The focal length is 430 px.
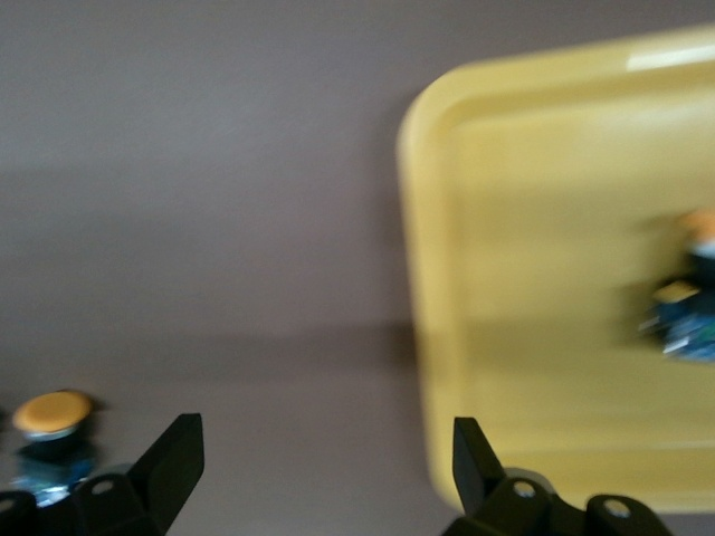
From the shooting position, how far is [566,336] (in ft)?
0.873

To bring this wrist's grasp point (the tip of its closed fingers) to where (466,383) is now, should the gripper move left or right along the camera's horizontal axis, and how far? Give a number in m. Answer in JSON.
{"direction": "right", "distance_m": 0.080}

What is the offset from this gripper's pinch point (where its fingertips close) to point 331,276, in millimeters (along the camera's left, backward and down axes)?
(8, -110, -56)

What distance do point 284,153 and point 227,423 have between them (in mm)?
194

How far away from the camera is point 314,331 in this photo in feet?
0.933

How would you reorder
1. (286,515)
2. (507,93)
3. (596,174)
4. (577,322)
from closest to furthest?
(507,93) → (596,174) → (577,322) → (286,515)

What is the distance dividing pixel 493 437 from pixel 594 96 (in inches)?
8.53

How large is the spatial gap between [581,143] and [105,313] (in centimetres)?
32.1

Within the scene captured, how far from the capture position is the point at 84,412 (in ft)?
1.006

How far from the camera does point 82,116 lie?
0.265 m

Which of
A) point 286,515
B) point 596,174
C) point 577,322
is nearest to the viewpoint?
point 596,174

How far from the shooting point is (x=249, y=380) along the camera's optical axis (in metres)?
0.299

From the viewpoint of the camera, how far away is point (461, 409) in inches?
10.89

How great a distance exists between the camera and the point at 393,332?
278 millimetres

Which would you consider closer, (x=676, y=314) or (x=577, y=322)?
(x=676, y=314)

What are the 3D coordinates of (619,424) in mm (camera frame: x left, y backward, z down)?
(-168, -278, 101)

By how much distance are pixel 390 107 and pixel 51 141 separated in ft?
0.703

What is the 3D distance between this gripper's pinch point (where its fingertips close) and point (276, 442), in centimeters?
16.6

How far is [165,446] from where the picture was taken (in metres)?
0.126

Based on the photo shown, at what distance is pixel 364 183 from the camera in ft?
0.843

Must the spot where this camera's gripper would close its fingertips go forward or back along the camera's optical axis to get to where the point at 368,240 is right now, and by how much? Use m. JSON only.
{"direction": "forward", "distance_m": 0.102}

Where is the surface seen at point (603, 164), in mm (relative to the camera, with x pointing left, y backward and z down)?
(-136, -240, -59)

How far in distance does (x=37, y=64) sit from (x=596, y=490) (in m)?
0.432

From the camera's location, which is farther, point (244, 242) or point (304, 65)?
point (244, 242)

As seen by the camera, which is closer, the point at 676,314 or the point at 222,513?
the point at 676,314

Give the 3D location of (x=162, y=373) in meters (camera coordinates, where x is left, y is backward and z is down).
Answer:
(0.140, -0.305, 0.074)

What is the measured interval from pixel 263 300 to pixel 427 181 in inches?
5.19
